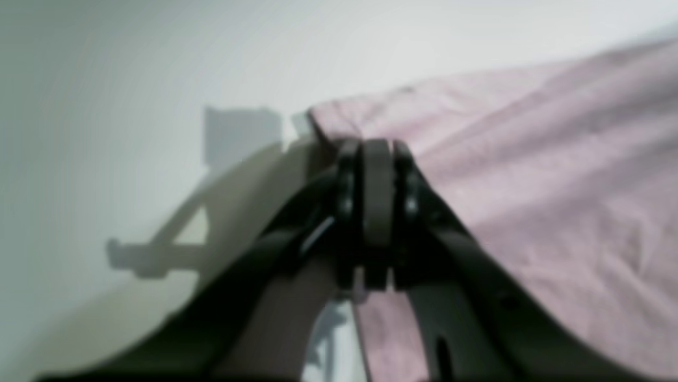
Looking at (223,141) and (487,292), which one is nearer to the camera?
(487,292)

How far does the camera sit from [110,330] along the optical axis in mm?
207

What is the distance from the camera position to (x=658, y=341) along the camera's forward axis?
0.170 meters

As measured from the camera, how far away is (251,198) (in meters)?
0.209

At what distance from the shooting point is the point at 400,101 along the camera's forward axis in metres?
0.201

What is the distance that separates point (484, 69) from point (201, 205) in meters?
0.185

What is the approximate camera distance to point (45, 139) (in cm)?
22.6

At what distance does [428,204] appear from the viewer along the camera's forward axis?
9.1 cm

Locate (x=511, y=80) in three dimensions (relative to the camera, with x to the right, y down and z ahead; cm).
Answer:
(10.2, -6.6, 20.0)

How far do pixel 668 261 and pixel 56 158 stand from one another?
354 mm

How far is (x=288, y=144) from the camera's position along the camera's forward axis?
0.211m

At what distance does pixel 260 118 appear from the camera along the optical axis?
0.215 meters

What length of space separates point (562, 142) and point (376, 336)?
0.151m

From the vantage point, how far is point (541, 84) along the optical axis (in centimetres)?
19.7

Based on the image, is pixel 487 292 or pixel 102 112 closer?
pixel 487 292

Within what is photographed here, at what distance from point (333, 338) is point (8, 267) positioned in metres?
0.191

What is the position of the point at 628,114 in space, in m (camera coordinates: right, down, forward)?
(0.168, -0.044, 0.188)

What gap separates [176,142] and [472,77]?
0.589 feet

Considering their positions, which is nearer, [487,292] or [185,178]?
[487,292]

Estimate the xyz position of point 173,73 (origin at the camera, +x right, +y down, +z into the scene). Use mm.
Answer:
(-99, -71, 225)

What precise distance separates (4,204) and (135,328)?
4.29 inches
